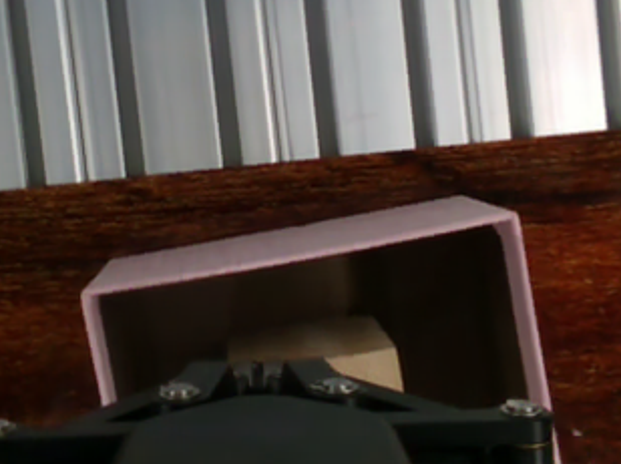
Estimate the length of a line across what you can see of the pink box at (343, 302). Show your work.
Actual size ≈ 15.1 cm
Edge pixels: (83, 302), (531, 302)
Size in the image = 531 − 83 = 448 px
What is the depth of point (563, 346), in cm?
37.9
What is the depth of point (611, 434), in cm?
38.1
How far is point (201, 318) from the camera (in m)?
0.369
